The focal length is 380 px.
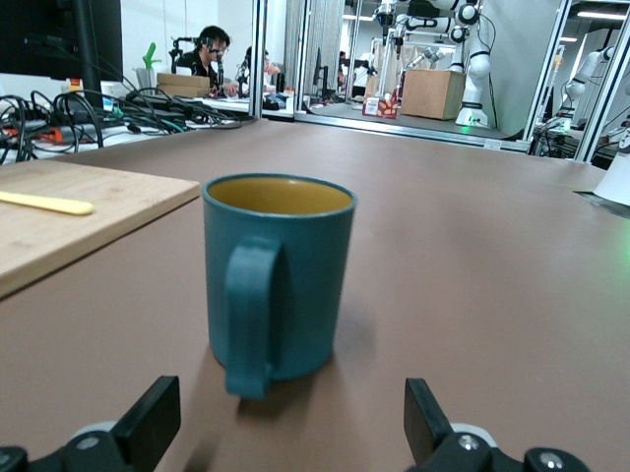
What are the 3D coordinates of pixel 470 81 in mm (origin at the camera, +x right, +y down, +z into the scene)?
(951, -997, 2372)

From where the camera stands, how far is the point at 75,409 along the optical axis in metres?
0.165

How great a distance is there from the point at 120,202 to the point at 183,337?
236 mm

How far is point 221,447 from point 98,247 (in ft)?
0.779

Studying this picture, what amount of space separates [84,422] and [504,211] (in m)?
0.574

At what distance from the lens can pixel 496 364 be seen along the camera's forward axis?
0.229 metres

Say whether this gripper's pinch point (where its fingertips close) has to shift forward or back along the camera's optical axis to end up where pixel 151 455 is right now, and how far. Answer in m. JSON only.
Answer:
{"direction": "back", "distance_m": 0.040}

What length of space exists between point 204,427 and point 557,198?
2.504ft

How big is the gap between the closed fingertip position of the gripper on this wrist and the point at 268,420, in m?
0.025

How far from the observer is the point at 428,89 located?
2647 mm

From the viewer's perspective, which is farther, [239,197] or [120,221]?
[120,221]

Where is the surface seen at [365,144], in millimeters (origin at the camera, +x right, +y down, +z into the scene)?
(145, -292, 1158)

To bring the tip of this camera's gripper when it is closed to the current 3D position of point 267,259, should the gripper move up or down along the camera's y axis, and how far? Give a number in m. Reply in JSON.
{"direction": "up", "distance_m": 0.055}

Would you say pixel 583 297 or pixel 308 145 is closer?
pixel 583 297

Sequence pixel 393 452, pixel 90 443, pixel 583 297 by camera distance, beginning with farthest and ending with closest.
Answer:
pixel 583 297
pixel 393 452
pixel 90 443

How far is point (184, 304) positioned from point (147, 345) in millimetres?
47

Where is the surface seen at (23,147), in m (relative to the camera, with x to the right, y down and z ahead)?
(-0.464, -0.145, 0.595)

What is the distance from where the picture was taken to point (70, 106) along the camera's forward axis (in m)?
0.795

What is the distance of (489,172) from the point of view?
0.905m

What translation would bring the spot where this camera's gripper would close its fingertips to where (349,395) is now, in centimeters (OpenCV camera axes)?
(2.6, 1.6, 2.8)

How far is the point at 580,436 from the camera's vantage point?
182mm

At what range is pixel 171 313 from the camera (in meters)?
0.242

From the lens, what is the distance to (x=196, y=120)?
1.209 metres

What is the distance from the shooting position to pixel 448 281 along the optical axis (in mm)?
330

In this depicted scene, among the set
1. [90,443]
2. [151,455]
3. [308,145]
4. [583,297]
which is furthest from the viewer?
[308,145]

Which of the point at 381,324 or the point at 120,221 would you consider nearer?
the point at 381,324

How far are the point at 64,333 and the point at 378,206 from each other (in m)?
0.402
